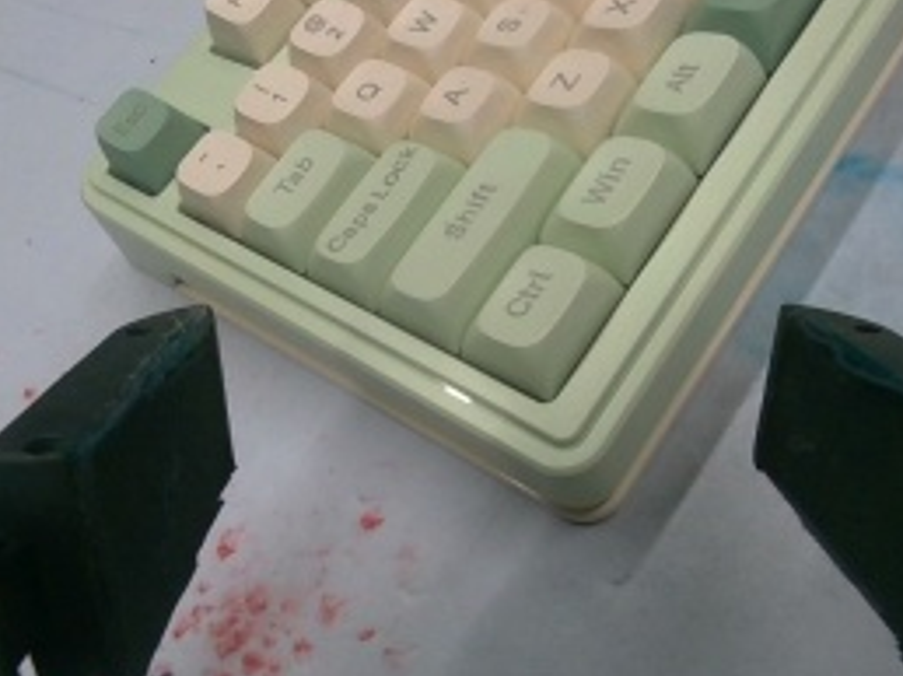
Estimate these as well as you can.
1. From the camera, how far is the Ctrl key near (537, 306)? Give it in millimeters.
Looks like 117 mm.
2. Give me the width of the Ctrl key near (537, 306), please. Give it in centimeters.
Roughly 1.6 cm.
